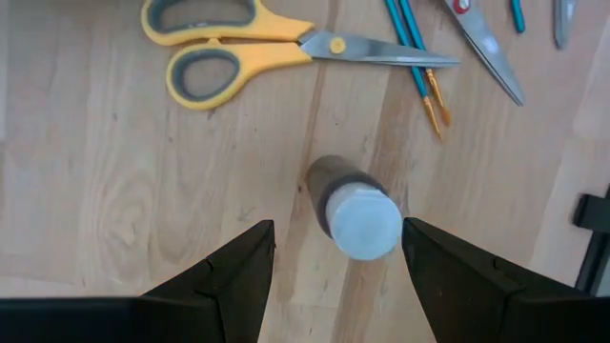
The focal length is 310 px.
Q: how far is the yellow-handled scissors off the gripper centerline, left or right, in cm? Count right as positive.
A: -1.0
Q: Compute the up-down displacement of the yellow-handled scissors from the gripper's pointing axis in the tool frame. Use cm. Count down as positive.
A: -6.7
Q: How far in front of the end effector tip, along its axis, is the yellow-handled scissors, in cm?
A: 11.0
